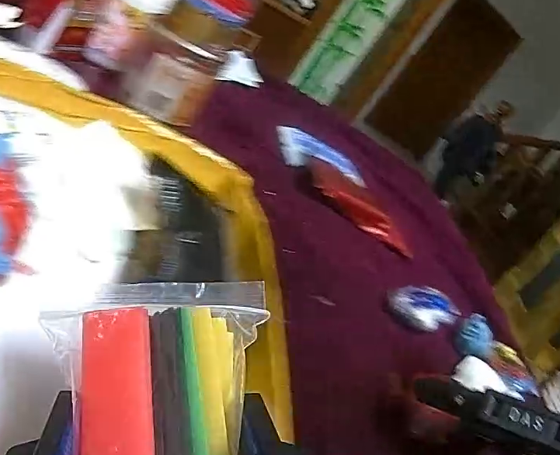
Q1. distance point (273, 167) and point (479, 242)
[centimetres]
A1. Approx. 326.3 centimetres

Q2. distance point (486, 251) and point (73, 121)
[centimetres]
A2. Approx. 342.6 centimetres

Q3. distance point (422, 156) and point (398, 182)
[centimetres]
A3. Approx. 475.3 centimetres

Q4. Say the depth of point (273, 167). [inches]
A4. Approx. 19.8 inches

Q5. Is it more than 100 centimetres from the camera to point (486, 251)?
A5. Yes

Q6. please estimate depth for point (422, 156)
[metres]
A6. Approx. 5.267 metres

